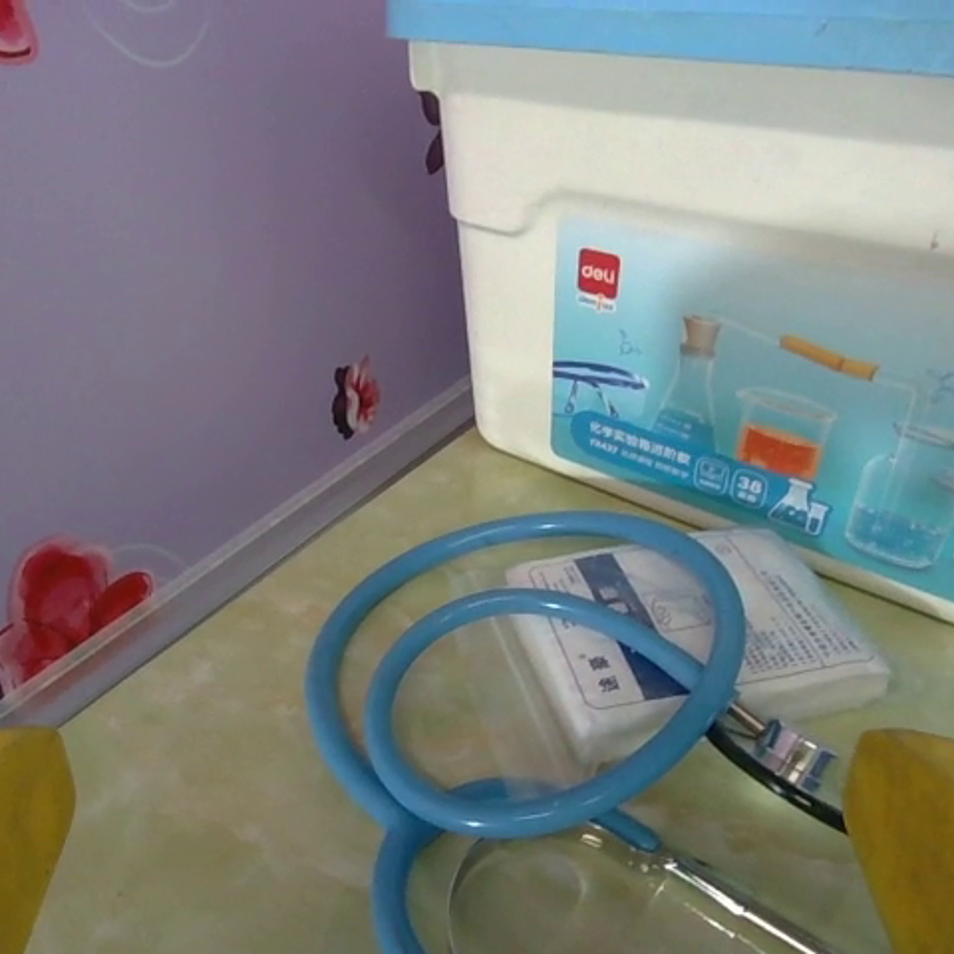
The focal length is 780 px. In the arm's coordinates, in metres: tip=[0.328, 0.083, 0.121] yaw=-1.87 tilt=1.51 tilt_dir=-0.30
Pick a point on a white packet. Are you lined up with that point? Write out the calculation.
White packet: at (746, 627)
Where the gripper would land if it went straight down: below the picture
Gap right in the picture ≈ 0.079 m
Gap up in the picture ≈ 0.096 m
Picture right, in the arm's axes = (cos(yaw), sin(yaw)) = (cos(-1.87), sin(-1.87)) = (-0.295, -0.956)
Picture up, in the arm's axes = (-sin(yaw), cos(yaw)) = (0.956, -0.295)
Move = gap right · picture right + gap up · picture up = 0.079 · (-0.295, -0.956) + 0.096 · (0.956, -0.295) = (0.068, -0.104) m
New position = tip + move = (0.328, 0.083) + (0.068, -0.104) = (0.396, -0.021) m
Length of the move = √(0.068² + (-0.104)²) = 0.124 m
Lined up (within 0.02 m)? 0.124 ≥ 0.02, so no
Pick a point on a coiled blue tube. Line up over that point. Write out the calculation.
Coiled blue tube: at (468, 678)
Where the gripper would land if it went straight down: below the picture
Gap right in the picture ≈ 0.004 m
Gap up in the picture ≈ 0.103 m
Picture right, in the arm's axes = (cos(yaw), sin(yaw)) = (cos(-1.87), sin(-1.87)) = (-0.295, -0.956)
Picture up, in the arm's axes = (-sin(yaw), cos(yaw)) = (0.956, -0.295)
Move = gap right · picture right + gap up · picture up = 0.004 · (-0.295, -0.956) + 0.103 · (0.956, -0.295) = (0.097, -0.034) m
New position = tip + move = (0.328, 0.083) + (0.097, -0.034) = (0.425, 0.049) m
Length of the move = √(0.097² + (-0.034)²) = 0.103 m
Lined up already (within 0.02 m)? 0.103 ≥ 0.02, so no
